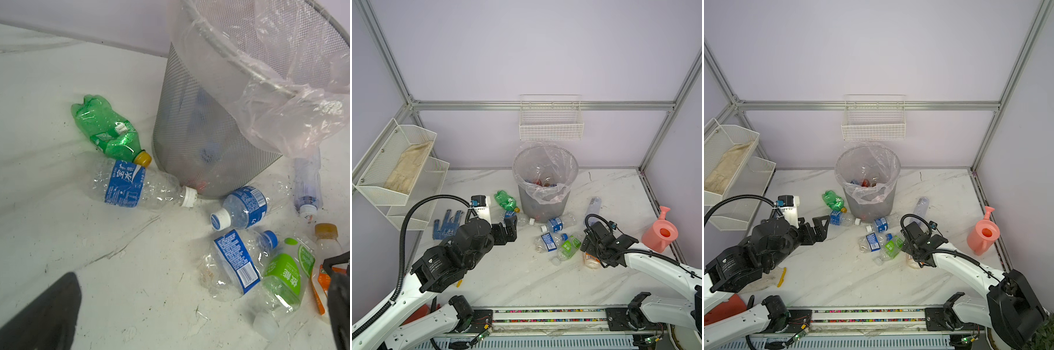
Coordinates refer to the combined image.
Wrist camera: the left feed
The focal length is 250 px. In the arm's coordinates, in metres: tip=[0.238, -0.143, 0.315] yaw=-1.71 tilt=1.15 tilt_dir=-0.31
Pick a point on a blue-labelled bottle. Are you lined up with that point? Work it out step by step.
Blue-labelled bottle: pixel (128, 184)
Where the gripper would land if lowered vertically: (120, 333)
Offset right in the image ~ -0.028 m, ignoring height (the point only appears right of the landing spot because of the viewpoint)
Offset up in the image ~ 0.162 m
Image right, in the arm's axes = (cos(yaw), sin(yaw)) = (cos(-1.71), sin(-1.71)) = (-0.139, -0.990)
Image up, in the arm's axes = (-sin(yaw), cos(yaw)) = (0.990, -0.139)
Move = offset right * image right + offset up * image up = -0.028 * (-0.139, -0.990) + 0.162 * (0.990, -0.139) = (0.164, 0.005) m
Target = tip + move = (0.238, -0.143) + (0.164, 0.005) = (0.402, -0.138) m
Length of the move = sqrt(0.164**2 + 0.005**2) = 0.164 m
Lined up (within 0.02 m)? 0.164 >= 0.02, so no
